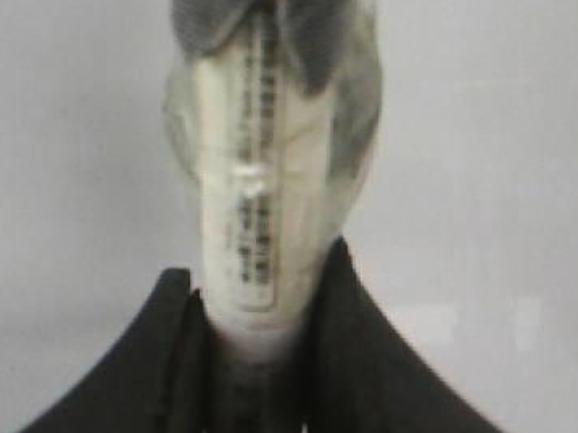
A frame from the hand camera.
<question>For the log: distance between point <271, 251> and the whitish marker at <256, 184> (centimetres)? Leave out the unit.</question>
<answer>1.0</answer>
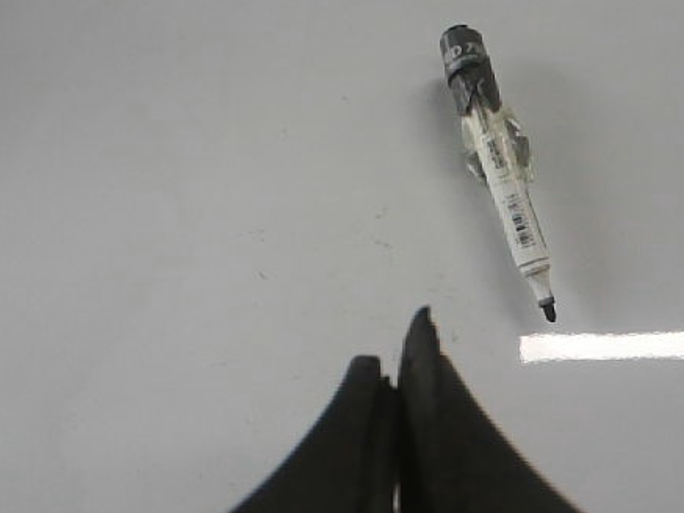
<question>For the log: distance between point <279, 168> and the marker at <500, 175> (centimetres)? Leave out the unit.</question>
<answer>10.7</answer>
